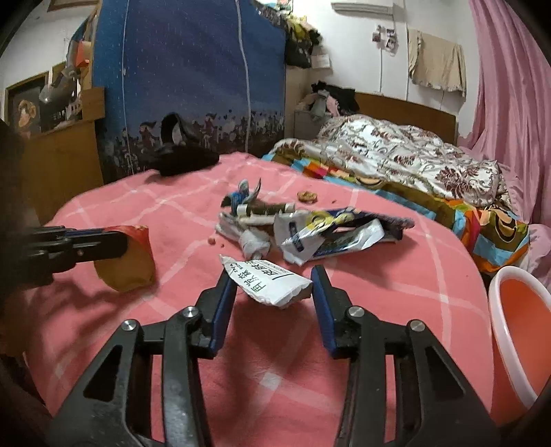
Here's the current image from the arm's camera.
At what distance from the camera does point (436, 268) appear? Roughly is fine.
Answer:
About 0.16 m from the camera.
depth from camera for the wrapper located at (133, 268)
Roughly is fine.
Answer:
0.13 m, roughly.
